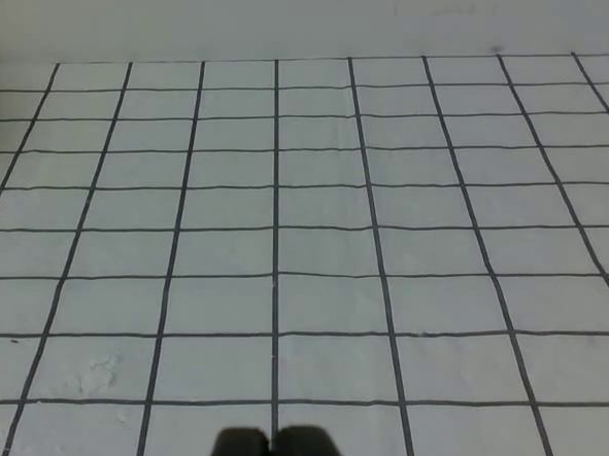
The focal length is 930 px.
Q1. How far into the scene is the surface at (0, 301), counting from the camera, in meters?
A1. Close to 0.40 meters.

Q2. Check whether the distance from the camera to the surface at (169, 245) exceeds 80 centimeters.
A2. nope

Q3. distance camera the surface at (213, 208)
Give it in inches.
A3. 18 inches.

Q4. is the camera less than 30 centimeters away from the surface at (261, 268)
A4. nope

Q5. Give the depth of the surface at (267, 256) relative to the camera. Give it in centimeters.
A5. The camera is 42 centimeters from the surface at (267, 256).

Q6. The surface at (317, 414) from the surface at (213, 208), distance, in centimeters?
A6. Around 15 centimeters.

